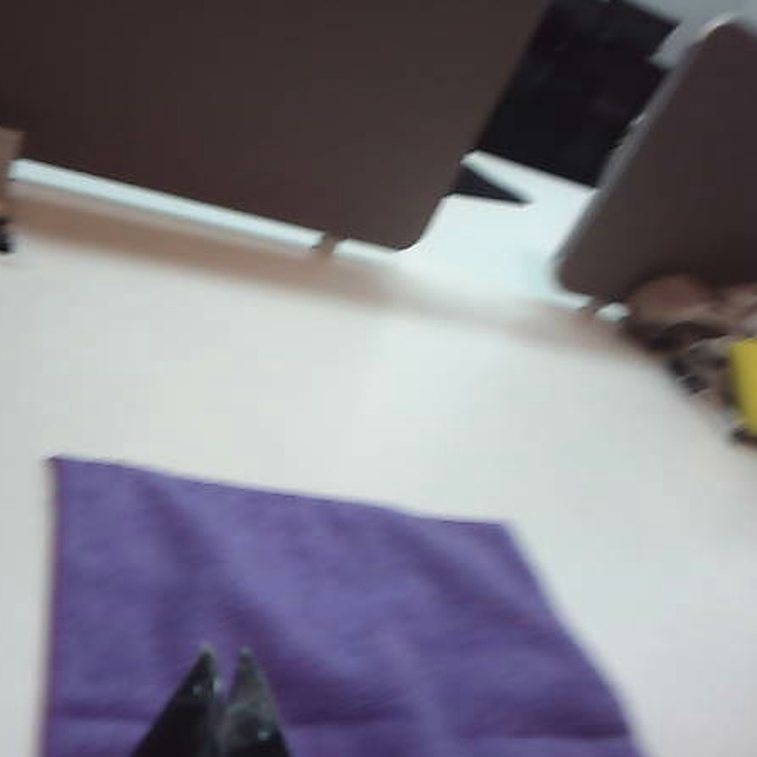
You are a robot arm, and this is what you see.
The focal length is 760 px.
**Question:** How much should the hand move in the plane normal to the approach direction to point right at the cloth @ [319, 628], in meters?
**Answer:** right 0.017 and down 0.203

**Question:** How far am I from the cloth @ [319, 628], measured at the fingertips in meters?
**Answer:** 0.284

